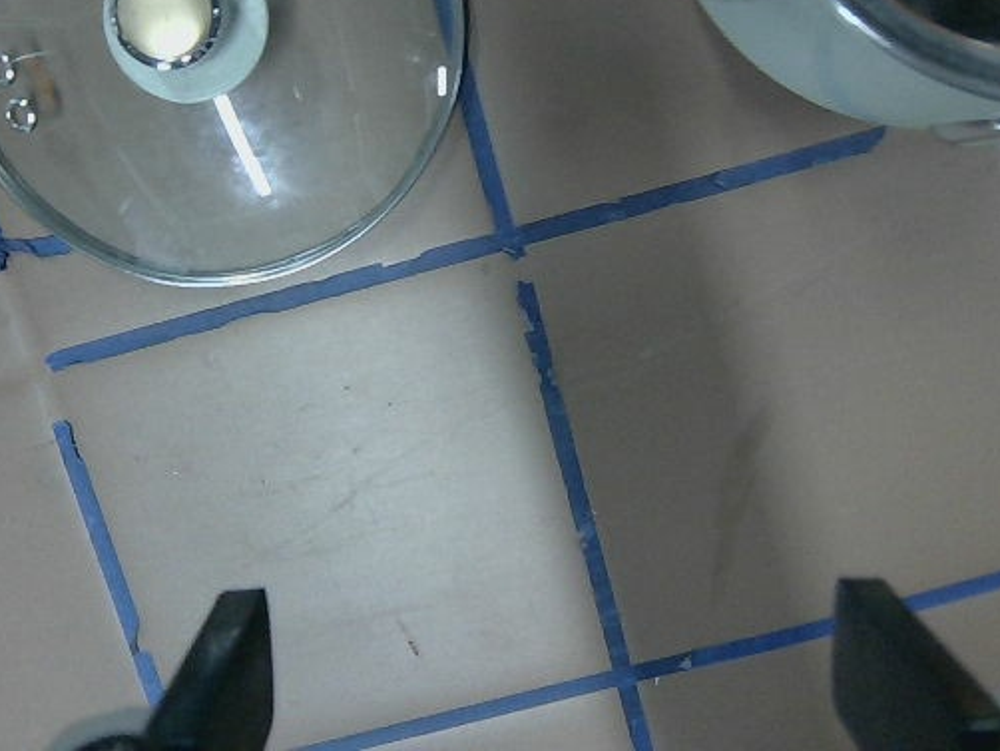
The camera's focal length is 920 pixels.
**Question:** What 3D move, in the hand's own frame, puts the fingertips on the pot at (767, 34)? A rough figure will do. Tell me briefly.
**Answer:** The pot at (767, 34) is 99mm right, 128mm up and 201mm forward.

**Question:** What direction, left or right, puts the gripper in line with the lid at (309, 54)? Tell me briefly.
**Answer:** Easy: left.

**Question:** Find the distance between the lid at (309, 54) and the camera. A rough figure will do. Tell me briefly.
**Answer:** Roughly 430mm from the viewpoint.

